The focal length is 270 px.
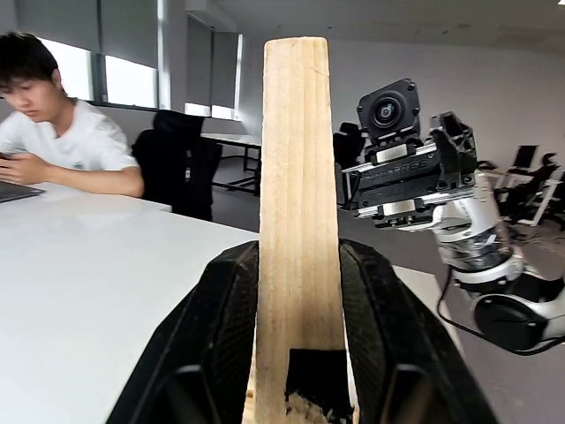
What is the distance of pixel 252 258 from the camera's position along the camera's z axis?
0.086 meters

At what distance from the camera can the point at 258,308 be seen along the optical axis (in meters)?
0.088

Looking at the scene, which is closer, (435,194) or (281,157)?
(281,157)

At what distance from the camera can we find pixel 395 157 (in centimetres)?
19.6

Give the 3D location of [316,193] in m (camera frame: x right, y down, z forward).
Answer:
(0.009, -0.013, 0.095)

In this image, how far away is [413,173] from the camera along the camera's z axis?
7.72 inches

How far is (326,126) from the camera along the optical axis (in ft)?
0.342

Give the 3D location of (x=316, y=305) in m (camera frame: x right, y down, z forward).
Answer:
(0.008, 0.024, 0.084)

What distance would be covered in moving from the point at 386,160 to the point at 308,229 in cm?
13.5

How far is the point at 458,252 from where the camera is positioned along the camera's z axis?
0.919 feet

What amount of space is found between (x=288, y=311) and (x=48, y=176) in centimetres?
98.8

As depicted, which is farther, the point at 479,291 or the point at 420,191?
the point at 479,291

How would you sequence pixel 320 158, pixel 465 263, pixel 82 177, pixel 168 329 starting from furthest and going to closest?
pixel 82 177 > pixel 465 263 > pixel 320 158 > pixel 168 329

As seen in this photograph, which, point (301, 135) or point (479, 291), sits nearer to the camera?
point (301, 135)

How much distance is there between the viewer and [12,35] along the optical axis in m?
0.708

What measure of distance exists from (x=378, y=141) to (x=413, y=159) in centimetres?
2.8

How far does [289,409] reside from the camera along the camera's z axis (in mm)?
76

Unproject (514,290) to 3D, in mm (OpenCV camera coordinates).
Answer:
(236, 64, 282)

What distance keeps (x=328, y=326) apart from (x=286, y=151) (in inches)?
2.51

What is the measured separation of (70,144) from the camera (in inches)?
35.62

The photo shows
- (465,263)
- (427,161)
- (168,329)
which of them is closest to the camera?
(168,329)

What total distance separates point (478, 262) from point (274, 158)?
0.917 ft

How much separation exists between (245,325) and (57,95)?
114.1 centimetres
